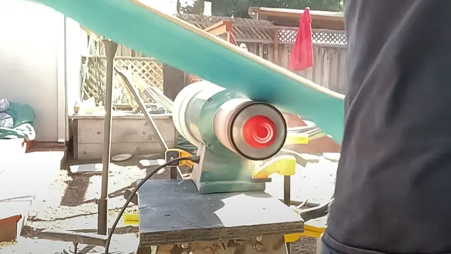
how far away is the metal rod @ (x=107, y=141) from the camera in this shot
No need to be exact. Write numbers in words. Two hundred eighty-four centimetres
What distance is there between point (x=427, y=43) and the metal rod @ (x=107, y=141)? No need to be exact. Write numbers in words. One hundred forty-six centimetres
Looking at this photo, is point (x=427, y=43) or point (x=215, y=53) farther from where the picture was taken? Point (x=215, y=53)
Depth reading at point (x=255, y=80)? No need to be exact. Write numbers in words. Two hundred thirty-seven centimetres
